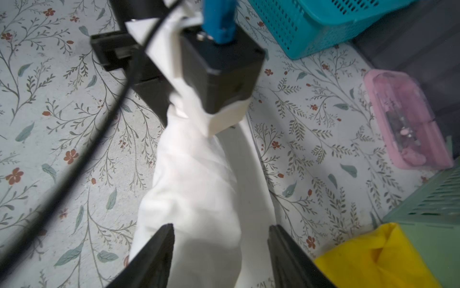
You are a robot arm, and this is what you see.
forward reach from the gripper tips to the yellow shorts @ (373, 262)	6.7 cm
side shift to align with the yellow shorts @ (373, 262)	right by 20.4 cm
